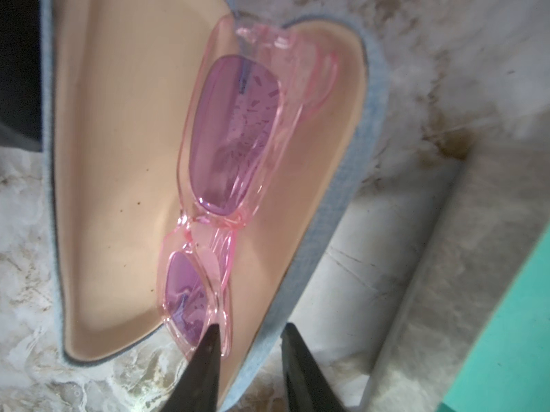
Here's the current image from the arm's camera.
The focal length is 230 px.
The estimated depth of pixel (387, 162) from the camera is 11.3cm.
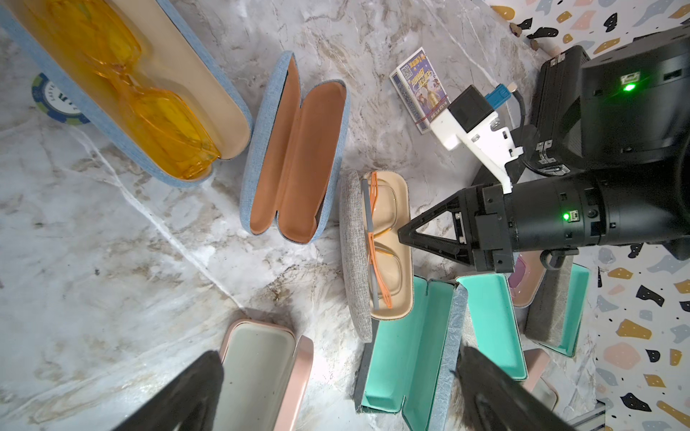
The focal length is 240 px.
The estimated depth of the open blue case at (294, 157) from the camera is 25.2cm.
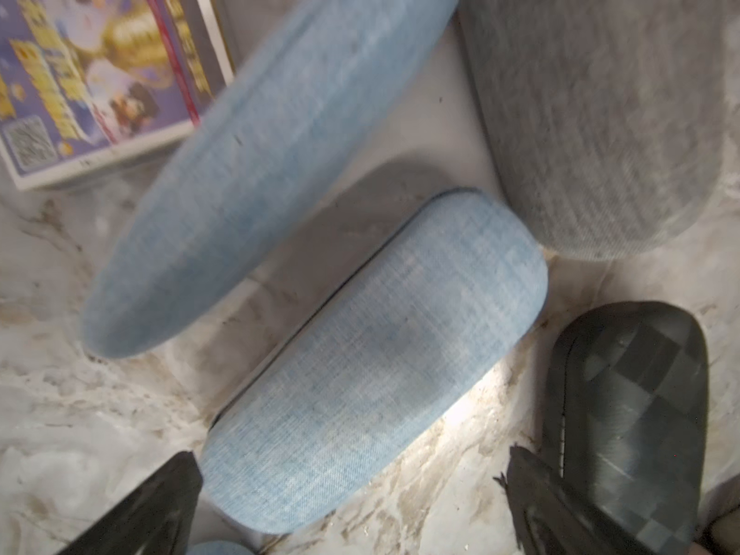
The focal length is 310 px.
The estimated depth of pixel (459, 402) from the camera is 15.4cm.
